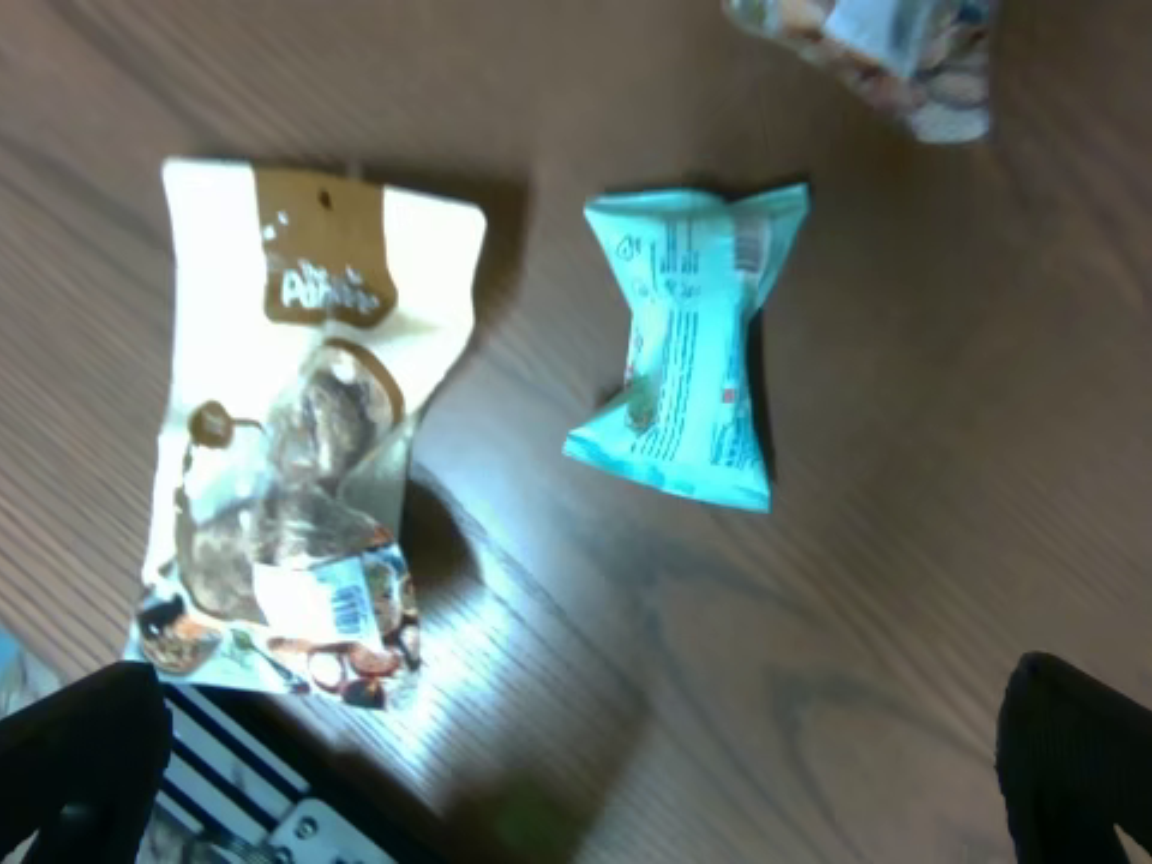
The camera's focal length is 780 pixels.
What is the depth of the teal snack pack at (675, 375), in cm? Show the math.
Actual size ≈ 11.9 cm
Edges: (660, 491), (699, 193)
Apparent size = √((699 - 660)² + (491 - 193)²) = 301 px
Depth = focal length × actual size / apparent size = 780 × 11.9 / 301 = 30.8 cm
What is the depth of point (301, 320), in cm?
34.2
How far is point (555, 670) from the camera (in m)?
0.358
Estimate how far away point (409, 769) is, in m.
0.372
